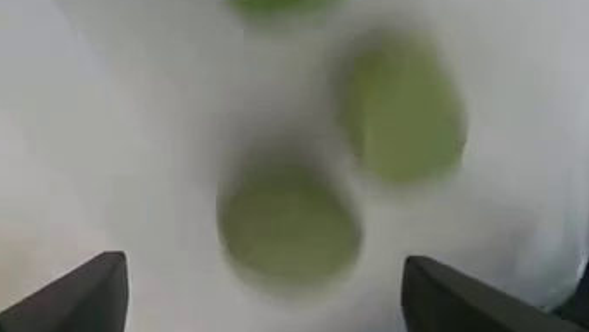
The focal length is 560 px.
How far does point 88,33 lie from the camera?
7.11 inches

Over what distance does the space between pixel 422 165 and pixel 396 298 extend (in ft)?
0.388

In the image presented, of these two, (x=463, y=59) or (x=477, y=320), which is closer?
(x=477, y=320)

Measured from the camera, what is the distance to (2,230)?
0.703 feet

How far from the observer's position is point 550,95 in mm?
253

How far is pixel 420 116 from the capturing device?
205mm

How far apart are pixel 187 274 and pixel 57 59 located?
0.118 meters

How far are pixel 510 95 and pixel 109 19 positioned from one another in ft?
0.542

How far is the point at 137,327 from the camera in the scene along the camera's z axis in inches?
10.55

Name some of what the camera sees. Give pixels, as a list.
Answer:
- nearly clear bin (389, 279)

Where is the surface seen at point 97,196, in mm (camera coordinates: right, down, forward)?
(-80, 12, 218)

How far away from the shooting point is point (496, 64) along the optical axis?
23.5cm

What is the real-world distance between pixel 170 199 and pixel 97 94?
5.6 cm

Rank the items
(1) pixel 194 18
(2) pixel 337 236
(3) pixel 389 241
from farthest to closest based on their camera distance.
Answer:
(3) pixel 389 241 > (2) pixel 337 236 > (1) pixel 194 18

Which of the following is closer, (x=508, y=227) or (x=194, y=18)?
(x=194, y=18)

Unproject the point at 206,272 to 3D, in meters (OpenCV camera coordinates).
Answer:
(-0.042, 0.050, 0.258)

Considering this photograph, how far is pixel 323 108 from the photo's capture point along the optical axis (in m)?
0.224

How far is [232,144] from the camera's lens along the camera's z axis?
0.728ft
